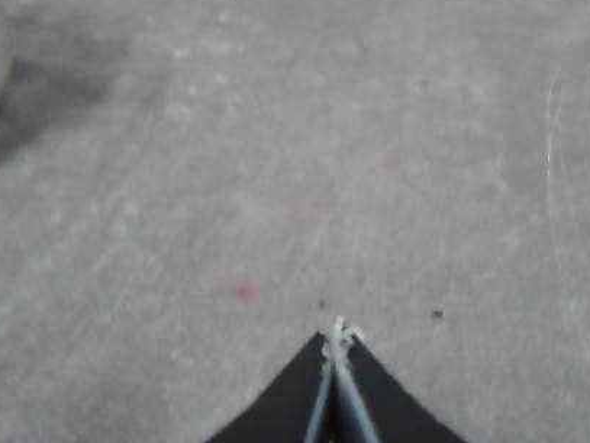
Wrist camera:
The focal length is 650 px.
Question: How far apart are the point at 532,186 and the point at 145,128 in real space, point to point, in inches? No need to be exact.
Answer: 9 in or so.

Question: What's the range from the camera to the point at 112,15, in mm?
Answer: It's roughly 558 mm from the lens.

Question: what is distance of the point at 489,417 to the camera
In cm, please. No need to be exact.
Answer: Depth: 25 cm.

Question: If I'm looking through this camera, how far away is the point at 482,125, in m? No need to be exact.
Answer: About 0.44 m from the camera.

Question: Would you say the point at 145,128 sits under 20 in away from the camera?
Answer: yes

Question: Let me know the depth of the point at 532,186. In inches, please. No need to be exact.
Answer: Somewhere near 15 in.

